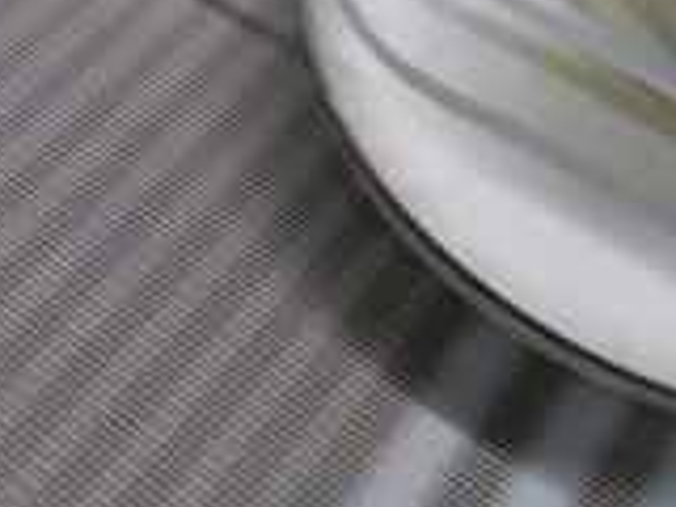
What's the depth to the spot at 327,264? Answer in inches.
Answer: 7.9 in
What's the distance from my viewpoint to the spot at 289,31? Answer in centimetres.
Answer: 23.0 cm
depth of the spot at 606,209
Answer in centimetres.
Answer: 21.4 cm
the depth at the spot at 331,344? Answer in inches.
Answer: 7.5 in
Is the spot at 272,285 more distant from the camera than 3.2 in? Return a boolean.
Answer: True
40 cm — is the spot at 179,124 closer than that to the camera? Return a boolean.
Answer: True
